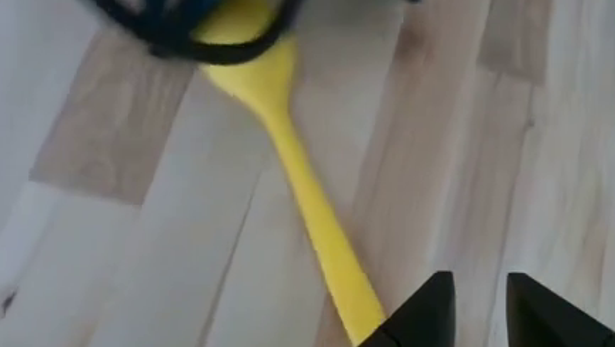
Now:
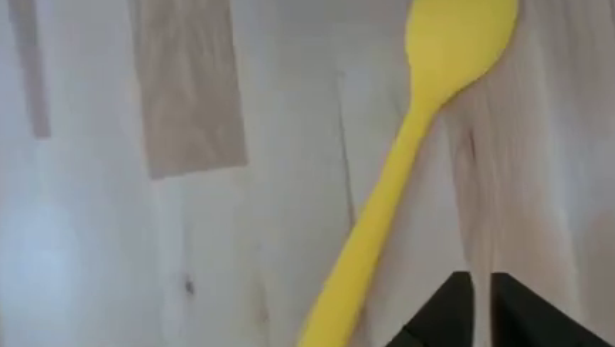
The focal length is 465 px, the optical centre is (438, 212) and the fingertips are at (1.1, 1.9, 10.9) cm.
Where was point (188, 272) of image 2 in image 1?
[16, 286]
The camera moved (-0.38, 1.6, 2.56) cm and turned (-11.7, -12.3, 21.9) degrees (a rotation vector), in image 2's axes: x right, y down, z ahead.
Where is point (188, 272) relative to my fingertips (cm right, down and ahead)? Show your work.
In image 1: (16, 286)
Lens distortion: small
With the camera's turn undone = (16, 286) rotated by (11.7, 12.3, -21.9) degrees = (209, 298)
Shift in y = 298 - 272 = 26 px
Pixels from centre = 298 - 212 = 86 px
Depth = (focal length · move down - pixels from centre · move ahead) / shift = (465 · 1.6 - 86 · 2.56) / 26 = (744 - 220.16) / 26 = 523.84 / 26 = 20.1 cm
Right of the camera = (x - centre x) · depth / focal length = (188 - 438) · 20.1 / 465 = -10.8 cm
Down from the camera = (y - centre y) · depth / focal length = (272 - 212) · 20.1 / 465 = 2.6 cm
From the fingertips = (right, down, depth) - fingertips = (-10.8, 2.6, 20.1) - (1.1, 1.9, 10.9) = (-11.9, 0.7, 9.2) cm
Is that point where the fingertips would close? no
